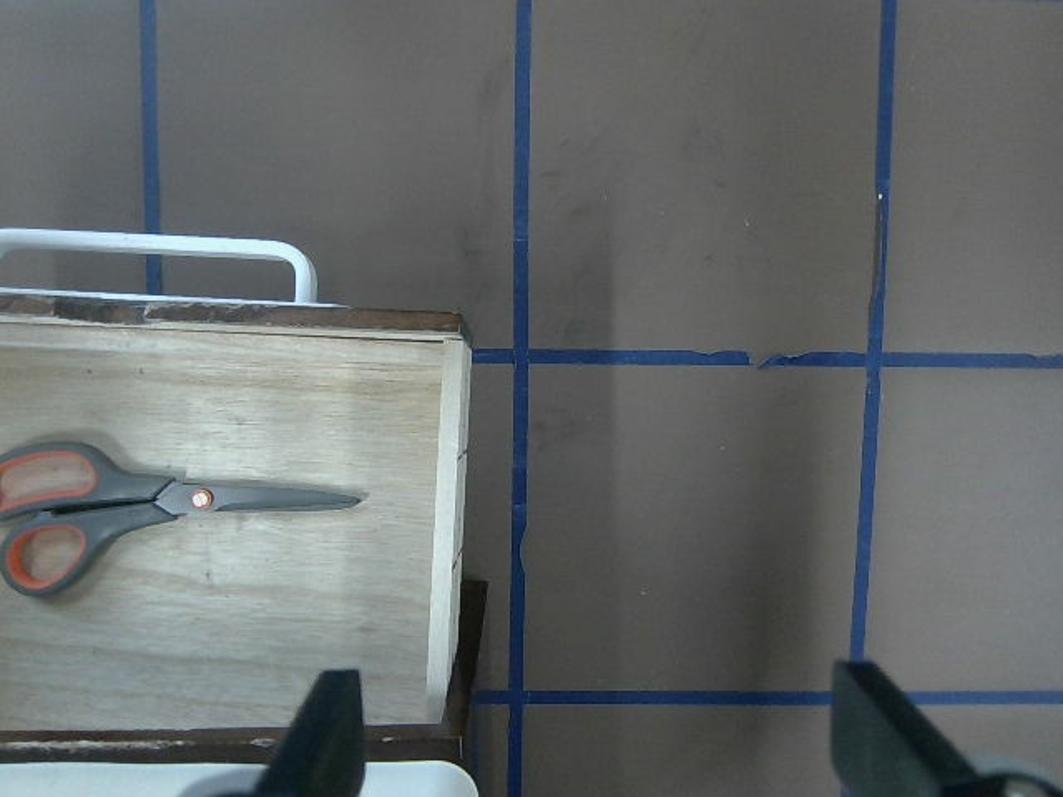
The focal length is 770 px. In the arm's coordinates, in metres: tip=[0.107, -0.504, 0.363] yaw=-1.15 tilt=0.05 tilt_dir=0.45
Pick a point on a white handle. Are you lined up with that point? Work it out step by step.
White handle: at (12, 239)
Spot straight below the gripper: (555, 461)
Offset right in the image ≈ -0.265 m
Offset up in the image ≈ 0.132 m
Image right, in the arm's axes = (cos(yaw), sin(yaw)) = (cos(-1.15), sin(-1.15)) = (0.408, -0.913)
Image up, in the arm's axes = (-sin(yaw), cos(yaw)) = (0.913, 0.408)
Move = offset right * image right + offset up * image up = -0.265 * (0.408, -0.913) + 0.132 * (0.913, 0.408) = (0.012, 0.296) m
Target = tip + move = (0.107, -0.504) + (0.012, 0.296) = (0.119, -0.208) m
Length of the move = sqrt(0.012^2 + 0.296^2) = 0.296 m
Lined up (within 0.02 m)? 0.296 >= 0.02, so no
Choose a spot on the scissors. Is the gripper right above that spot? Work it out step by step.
Scissors: at (83, 498)
Spot straight below the gripper: (555, 461)
Offset right in the image ≈ -0.247 m
Offset up in the image ≈ 0.001 m
Image right, in the arm's axes = (cos(yaw), sin(yaw)) = (cos(-1.15), sin(-1.15)) = (0.408, -0.913)
Image up, in the arm's axes = (-sin(yaw), cos(yaw)) = (0.913, 0.408)
Move = offset right * image right + offset up * image up = -0.247 * (0.408, -0.913) + 0.001 * (0.913, 0.408) = (-0.100, 0.226) m
Target = tip + move = (0.107, -0.504) + (-0.100, 0.226) = (0.007, -0.278) m
Length of the move = sqrt((-0.100)^2 + 0.226^2) = 0.247 m
Lined up (within 0.02 m)? 0.247 >= 0.02, so no
